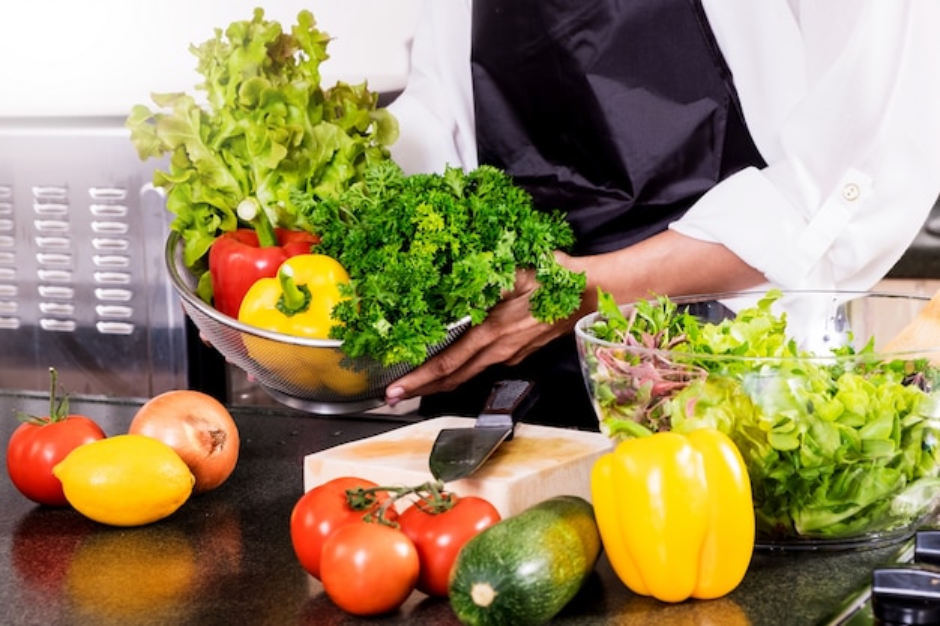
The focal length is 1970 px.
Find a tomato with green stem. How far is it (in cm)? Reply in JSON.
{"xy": [47, 448], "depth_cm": 126.8}
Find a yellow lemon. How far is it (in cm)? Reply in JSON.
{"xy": [125, 479], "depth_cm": 122.1}
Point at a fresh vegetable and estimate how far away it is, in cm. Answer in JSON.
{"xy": [436, 254], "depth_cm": 136.7}
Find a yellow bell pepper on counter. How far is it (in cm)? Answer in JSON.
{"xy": [676, 514], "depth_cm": 107.8}
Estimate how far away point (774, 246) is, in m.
1.482
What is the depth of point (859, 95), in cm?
144.3
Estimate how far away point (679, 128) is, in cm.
152.2
